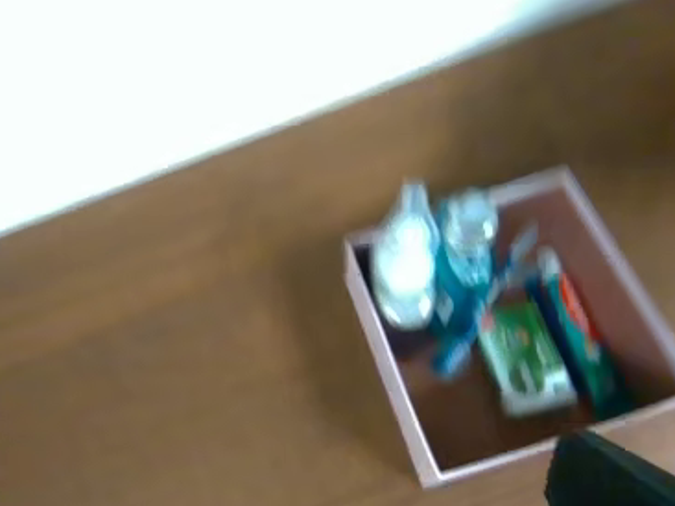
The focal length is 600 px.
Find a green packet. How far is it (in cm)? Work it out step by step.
Position in the image: (526, 368)
Edges: (506, 306), (542, 410)
Span in the image = √((542 − 506)² + (410 − 306)²) = 110 px
Real span ≈ 9.0 cm
Depth = focal length × real span / span in the image = 600 × 9.0 / 110 = 49.1 cm
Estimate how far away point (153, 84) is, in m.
0.56
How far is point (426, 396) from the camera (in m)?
0.52
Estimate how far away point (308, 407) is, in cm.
53.0
